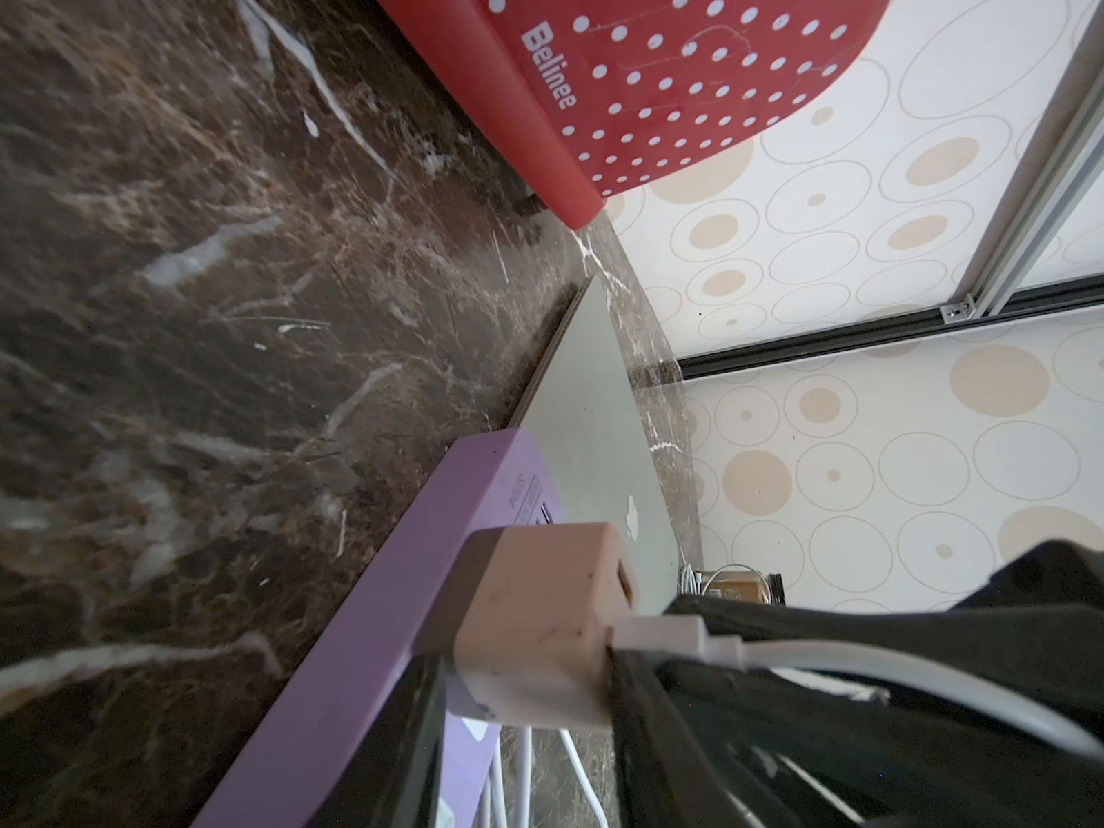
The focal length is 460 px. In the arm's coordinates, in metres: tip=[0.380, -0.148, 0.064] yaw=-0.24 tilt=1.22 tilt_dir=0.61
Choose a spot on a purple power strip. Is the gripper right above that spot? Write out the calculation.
Purple power strip: pixel (388, 631)
Where the gripper would land: (522, 676)
Offset right in the picture: about 0.003 m
Offset up in the picture: about 0.006 m
Picture right, in the arm's axes = (cos(yaw), sin(yaw)) = (cos(-0.24), sin(-0.24)) = (0.971, -0.238)
Picture up, in the arm's axes = (-sin(yaw), cos(yaw)) = (0.238, 0.971)
Move = offset right * picture right + offset up * picture up = 0.003 * (0.971, -0.238) + 0.006 * (0.238, 0.971) = (0.004, 0.005) m
Target = tip + move = (0.380, -0.148) + (0.004, 0.005) = (0.384, -0.143) m
Length of the move = sqrt(0.004^2 + 0.005^2) = 0.006 m
Lined up (within 0.02 m)? 0.006 < 0.02, so yes
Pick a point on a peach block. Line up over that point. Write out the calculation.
Peach block: pixel (533, 617)
Where the gripper would land: (522, 676)
Offset right in the picture: about 0.006 m
Offset up in the picture: about 0.010 m
Picture right, in the arm's axes = (cos(yaw), sin(yaw)) = (cos(-0.24), sin(-0.24)) = (0.971, -0.238)
Picture up, in the arm's axes = (-sin(yaw), cos(yaw)) = (0.238, 0.971)
Move = offset right * picture right + offset up * picture up = 0.006 * (0.971, -0.238) + 0.010 * (0.238, 0.971) = (0.008, 0.008) m
Target = tip + move = (0.380, -0.148) + (0.008, 0.008) = (0.388, -0.140) m
Length of the move = sqrt(0.008^2 + 0.008^2) = 0.011 m
Lined up before the move (within 0.02 m)? 0.011 < 0.02, so yes
